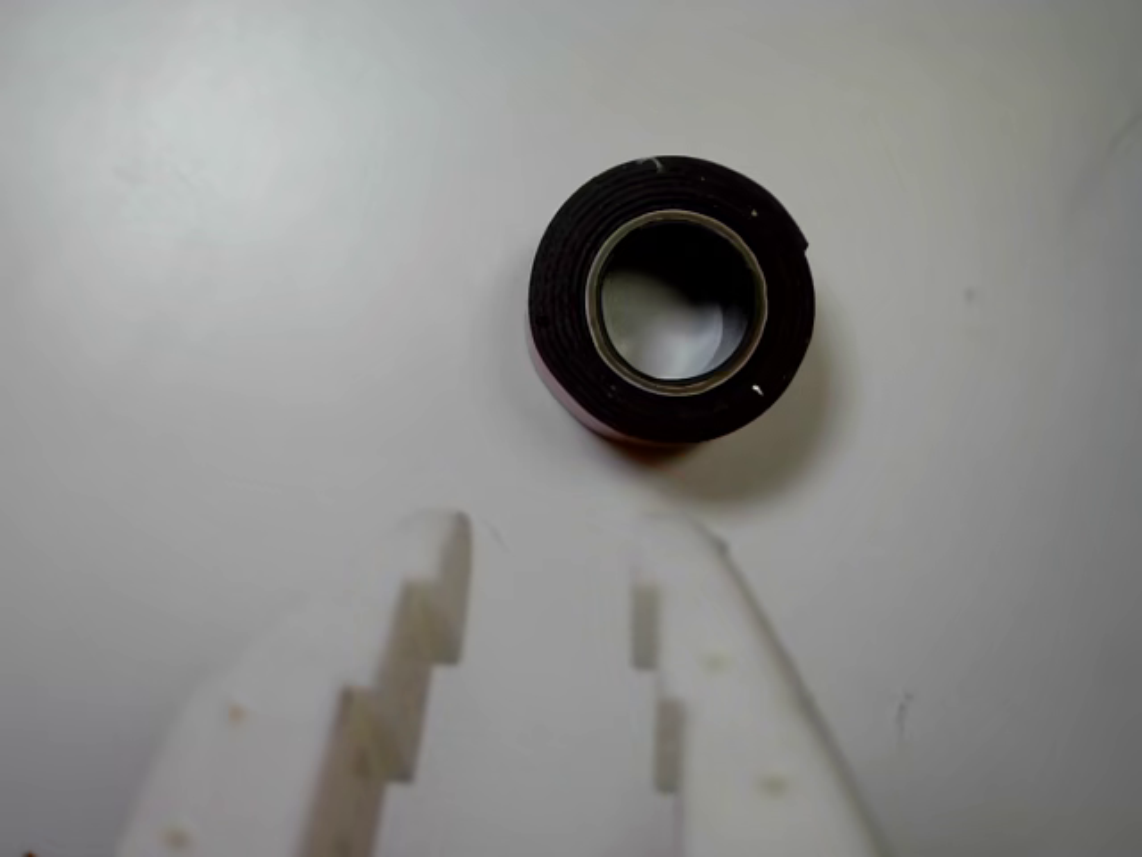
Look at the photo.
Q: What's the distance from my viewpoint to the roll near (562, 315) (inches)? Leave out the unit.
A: 6.0
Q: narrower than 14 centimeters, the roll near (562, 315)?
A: Yes
